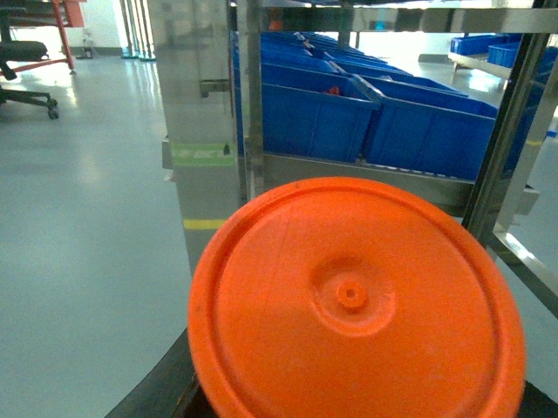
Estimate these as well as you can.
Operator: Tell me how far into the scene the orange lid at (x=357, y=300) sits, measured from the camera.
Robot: Around 6.7 centimeters.
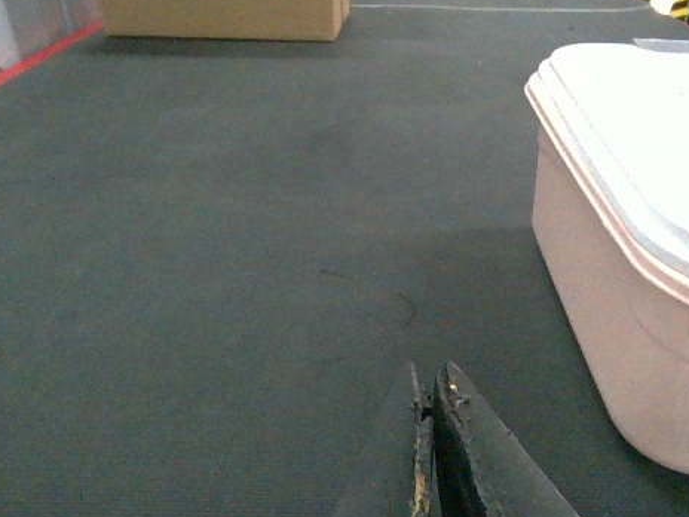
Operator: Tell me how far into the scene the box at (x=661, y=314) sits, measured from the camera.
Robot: Around 27.1 centimeters.
